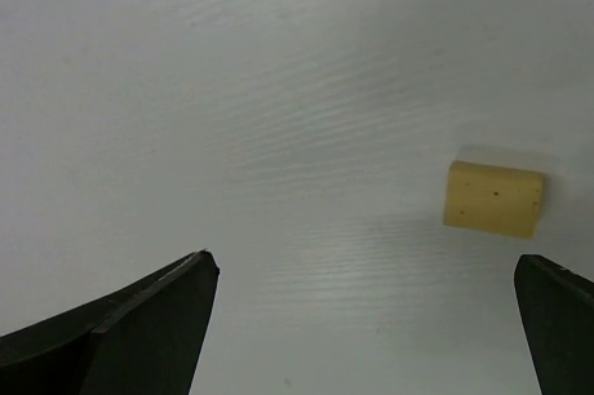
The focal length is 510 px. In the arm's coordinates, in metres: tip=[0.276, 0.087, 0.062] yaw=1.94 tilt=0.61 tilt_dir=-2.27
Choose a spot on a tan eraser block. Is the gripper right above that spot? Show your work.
Tan eraser block: at (491, 199)
Spot straight below the gripper: (410, 202)
Error right in the picture ≈ 0.031 m
Error up in the picture ≈ 0.008 m
Picture right, in the arm's axes = (cos(yaw), sin(yaw)) = (cos(1.94), sin(1.94)) = (-0.361, 0.933)
Picture up, in the arm's axes = (-sin(yaw), cos(yaw)) = (-0.933, -0.361)
Move = error right × picture right + error up × picture up = 0.031 × (-0.361, 0.933) + 0.008 × (-0.933, -0.361) = (-0.019, 0.026) m
Target = tip + move = (0.276, 0.087) + (-0.019, 0.026) = (0.257, 0.113) m
Distance to move = √((-0.019)² + 0.026²) = 0.032 m
Lined up (within 0.02 m)? 0.032 ≥ 0.02, so no
